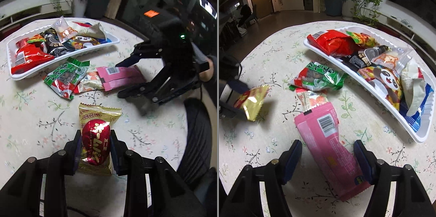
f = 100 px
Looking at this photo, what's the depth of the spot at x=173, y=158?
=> 7.2 in
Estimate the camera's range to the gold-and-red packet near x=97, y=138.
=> 4.0 in
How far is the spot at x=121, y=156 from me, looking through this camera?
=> 3.0 in
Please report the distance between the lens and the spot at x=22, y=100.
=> 5.6 in
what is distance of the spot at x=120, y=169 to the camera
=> 2.6 in
